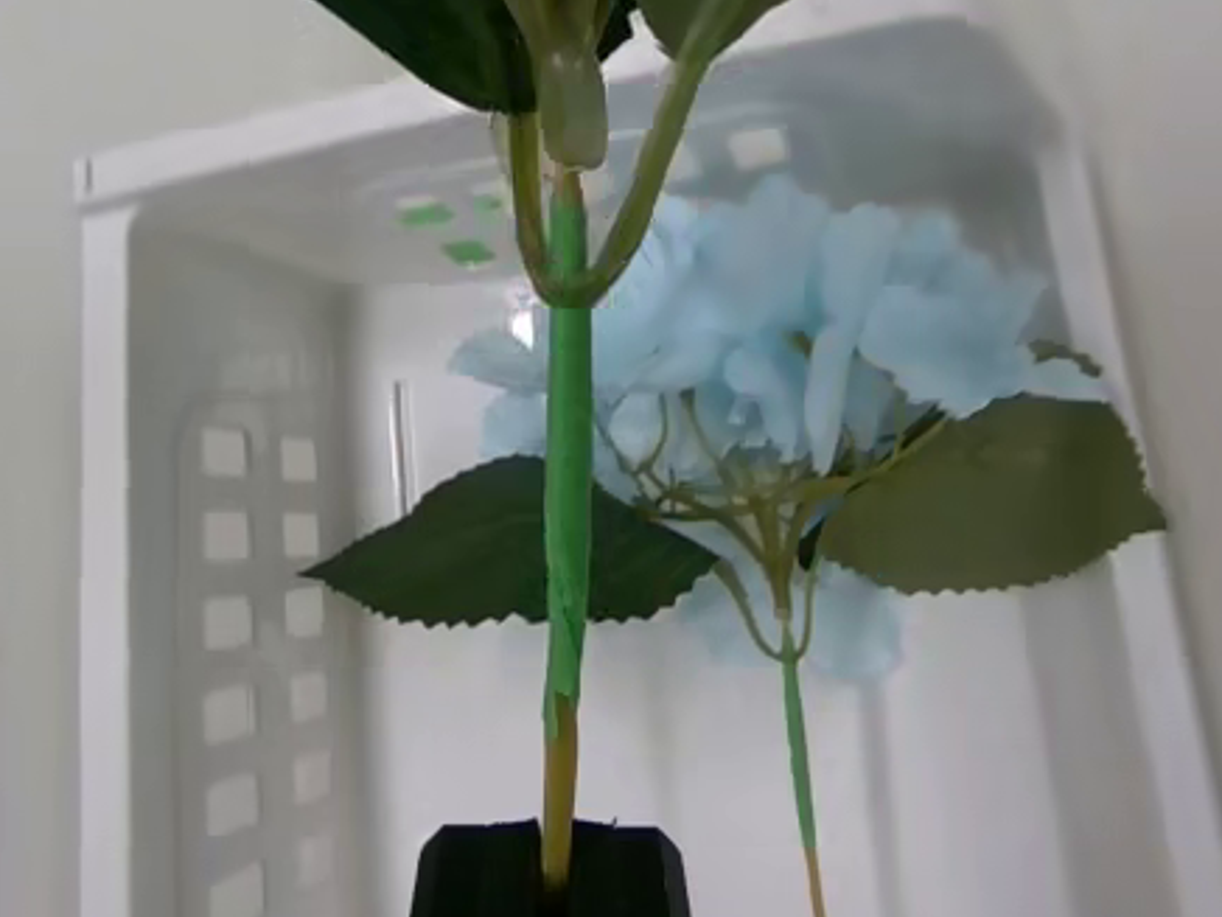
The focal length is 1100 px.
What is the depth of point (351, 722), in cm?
36.9
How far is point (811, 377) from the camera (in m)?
0.247
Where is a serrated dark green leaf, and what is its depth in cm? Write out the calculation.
Position in the image: (1018, 492)
Edge pixels: (845, 565), (1133, 447)
Apparent size = sqrt((1133 - 845)**2 + (565 - 447)**2) = 311 px
True size ~ 8.6 cm
Depth = focal length * true size / apparent size = 1100 * 8.6 / 311 = 30.4 cm
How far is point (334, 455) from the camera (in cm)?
39.0
